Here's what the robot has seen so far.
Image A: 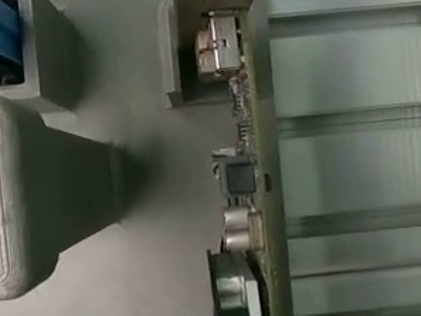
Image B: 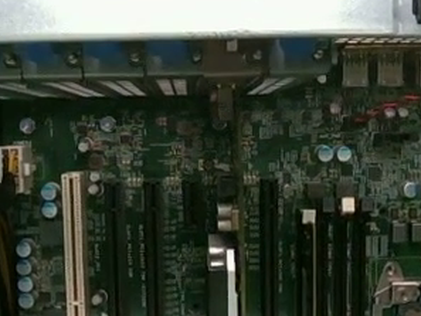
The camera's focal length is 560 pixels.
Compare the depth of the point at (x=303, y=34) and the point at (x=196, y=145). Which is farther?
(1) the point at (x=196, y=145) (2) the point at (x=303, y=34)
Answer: 1
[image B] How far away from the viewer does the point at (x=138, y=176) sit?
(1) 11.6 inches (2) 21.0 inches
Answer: 1
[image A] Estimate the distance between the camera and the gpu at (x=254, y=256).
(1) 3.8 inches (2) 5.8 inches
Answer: 2
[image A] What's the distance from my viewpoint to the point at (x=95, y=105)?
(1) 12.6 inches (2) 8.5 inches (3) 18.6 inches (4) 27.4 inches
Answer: 2
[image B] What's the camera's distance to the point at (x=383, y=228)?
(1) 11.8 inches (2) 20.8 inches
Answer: 1
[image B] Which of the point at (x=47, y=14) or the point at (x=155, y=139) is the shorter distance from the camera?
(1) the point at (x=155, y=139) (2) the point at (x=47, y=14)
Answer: 2
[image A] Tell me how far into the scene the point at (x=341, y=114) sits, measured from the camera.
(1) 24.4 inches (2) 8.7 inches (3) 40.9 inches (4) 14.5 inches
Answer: 2
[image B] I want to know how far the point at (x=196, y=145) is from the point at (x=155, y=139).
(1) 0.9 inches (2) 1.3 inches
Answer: 1
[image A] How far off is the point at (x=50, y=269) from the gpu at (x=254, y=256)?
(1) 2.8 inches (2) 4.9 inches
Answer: 1
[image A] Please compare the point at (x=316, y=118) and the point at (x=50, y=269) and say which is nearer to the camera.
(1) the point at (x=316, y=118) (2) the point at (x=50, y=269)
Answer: 2
